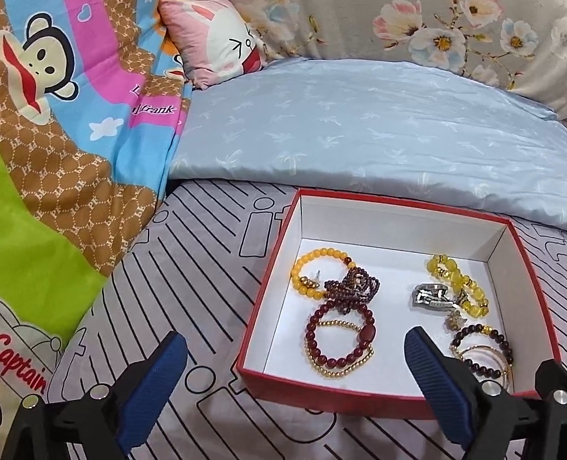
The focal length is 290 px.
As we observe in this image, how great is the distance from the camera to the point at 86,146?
352 mm

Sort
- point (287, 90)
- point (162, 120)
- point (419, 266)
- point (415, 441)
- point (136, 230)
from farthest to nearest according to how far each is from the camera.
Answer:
point (287, 90) → point (162, 120) → point (136, 230) → point (419, 266) → point (415, 441)

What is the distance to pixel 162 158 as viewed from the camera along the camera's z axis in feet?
1.332

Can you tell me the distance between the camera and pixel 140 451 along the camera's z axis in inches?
5.89

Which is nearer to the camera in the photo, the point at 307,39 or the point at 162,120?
the point at 162,120

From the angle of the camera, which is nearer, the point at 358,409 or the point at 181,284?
the point at 358,409

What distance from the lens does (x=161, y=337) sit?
230mm

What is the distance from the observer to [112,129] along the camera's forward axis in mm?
390

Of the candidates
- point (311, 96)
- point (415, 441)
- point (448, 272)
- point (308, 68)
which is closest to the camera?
point (415, 441)

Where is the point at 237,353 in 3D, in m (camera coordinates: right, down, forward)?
(-0.039, 0.102, 0.218)

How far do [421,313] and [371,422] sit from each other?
0.368 feet

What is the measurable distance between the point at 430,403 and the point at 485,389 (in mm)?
24

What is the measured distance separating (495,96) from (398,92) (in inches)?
18.73

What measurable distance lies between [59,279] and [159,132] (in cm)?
29.7

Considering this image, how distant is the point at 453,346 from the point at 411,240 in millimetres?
120

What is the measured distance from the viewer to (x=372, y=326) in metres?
0.218

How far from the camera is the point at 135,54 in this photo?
0.524 metres

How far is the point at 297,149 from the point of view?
15.88 inches

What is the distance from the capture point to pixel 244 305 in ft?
0.834

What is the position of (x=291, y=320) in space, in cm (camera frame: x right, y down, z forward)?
(0.7, 7.8, 23.8)

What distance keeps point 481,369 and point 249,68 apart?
3.356 ft

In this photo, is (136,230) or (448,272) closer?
(448,272)

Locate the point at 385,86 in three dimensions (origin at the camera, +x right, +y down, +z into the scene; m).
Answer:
(0.285, -0.415, 0.704)
